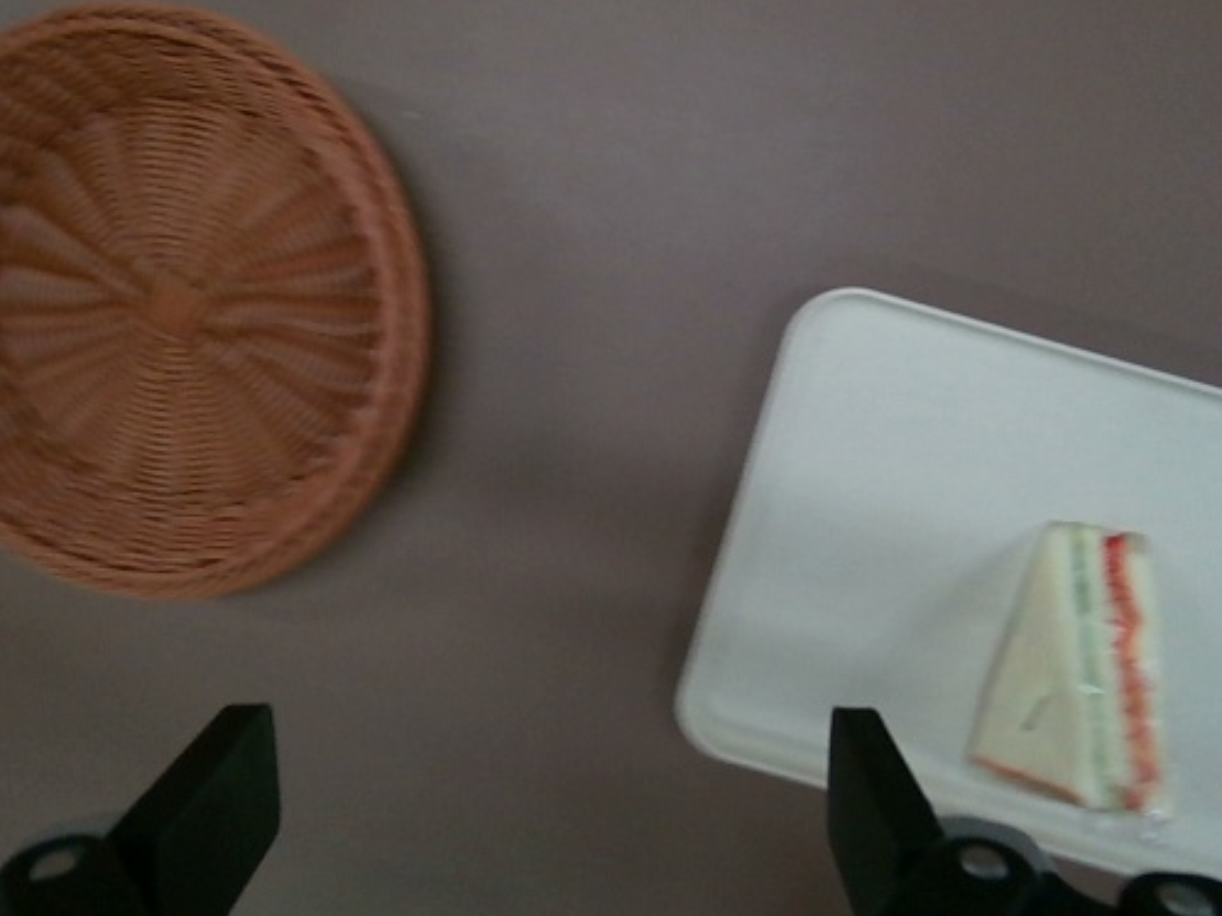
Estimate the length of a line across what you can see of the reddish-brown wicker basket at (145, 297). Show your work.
Physical span ≈ 28.5 cm
Opposite edges: (150, 8), (150, 596)
Span in pixels = 596 - 8 = 588 px
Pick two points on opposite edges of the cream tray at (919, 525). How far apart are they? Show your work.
Physical span ≈ 25.7 cm
Opposite edges: (1016, 825), (1143, 370)
Span in pixels = sqrt((1143 - 1016)^2 + (825 - 370)^2) = 472 px
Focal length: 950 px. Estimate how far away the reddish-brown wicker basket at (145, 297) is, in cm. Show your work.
Distance = focal length * physical span / span in pixels = 950 * 28.5 / 588 = 46.0 cm
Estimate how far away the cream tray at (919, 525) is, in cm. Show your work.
Distance = focal length * physical span / span in pixels = 950 * 25.7 / 472 = 51.7 cm
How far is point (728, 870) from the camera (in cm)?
53.7
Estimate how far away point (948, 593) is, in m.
0.51
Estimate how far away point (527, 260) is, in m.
0.50
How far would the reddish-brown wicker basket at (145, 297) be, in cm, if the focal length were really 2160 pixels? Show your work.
Distance = focal length * physical span / span in pixels = 2160 * 28.5 / 588 = 104.7 cm
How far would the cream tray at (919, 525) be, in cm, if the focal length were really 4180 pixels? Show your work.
Distance = focal length * physical span / span in pixels = 4180 * 25.7 / 472 = 227.6 cm
